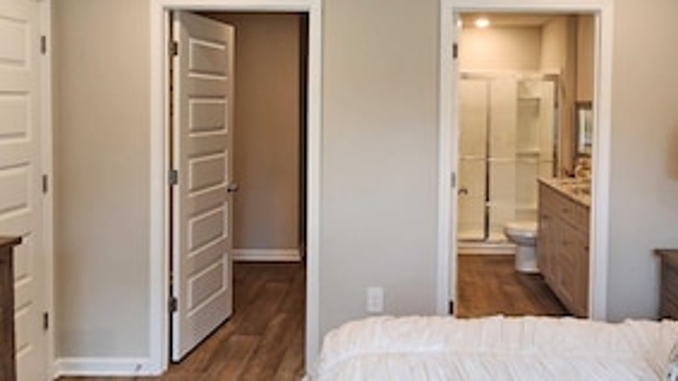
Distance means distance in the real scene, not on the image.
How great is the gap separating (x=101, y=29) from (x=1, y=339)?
204cm

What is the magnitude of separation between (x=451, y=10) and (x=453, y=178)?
893mm

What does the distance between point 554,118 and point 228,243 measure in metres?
4.08

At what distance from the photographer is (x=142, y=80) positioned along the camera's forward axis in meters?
4.33

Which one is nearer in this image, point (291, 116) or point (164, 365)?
point (164, 365)

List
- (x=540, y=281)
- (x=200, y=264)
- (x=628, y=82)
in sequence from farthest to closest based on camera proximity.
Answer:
(x=540, y=281) → (x=200, y=264) → (x=628, y=82)

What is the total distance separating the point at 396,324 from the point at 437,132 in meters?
1.87

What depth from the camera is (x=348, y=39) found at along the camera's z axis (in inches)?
169

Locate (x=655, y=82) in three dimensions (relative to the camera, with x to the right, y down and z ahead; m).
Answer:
(1.68, -0.57, 4.17)

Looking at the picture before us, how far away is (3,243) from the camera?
111 inches

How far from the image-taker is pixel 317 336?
4374 millimetres

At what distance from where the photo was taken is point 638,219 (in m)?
4.21

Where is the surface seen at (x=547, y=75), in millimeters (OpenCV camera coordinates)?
(2148, -1176, 8114)

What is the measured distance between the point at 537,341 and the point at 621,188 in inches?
79.5

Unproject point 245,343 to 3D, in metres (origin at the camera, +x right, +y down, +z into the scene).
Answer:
(-0.57, 0.96, 4.96)

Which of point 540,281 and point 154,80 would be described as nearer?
point 154,80

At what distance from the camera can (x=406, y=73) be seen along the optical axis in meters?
4.27

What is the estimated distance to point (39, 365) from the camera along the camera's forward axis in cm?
419

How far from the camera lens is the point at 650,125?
13.7ft

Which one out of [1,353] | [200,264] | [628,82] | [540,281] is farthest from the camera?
[540,281]

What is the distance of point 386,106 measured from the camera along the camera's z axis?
429 cm

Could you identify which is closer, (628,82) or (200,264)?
(628,82)

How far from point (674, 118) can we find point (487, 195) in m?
4.14
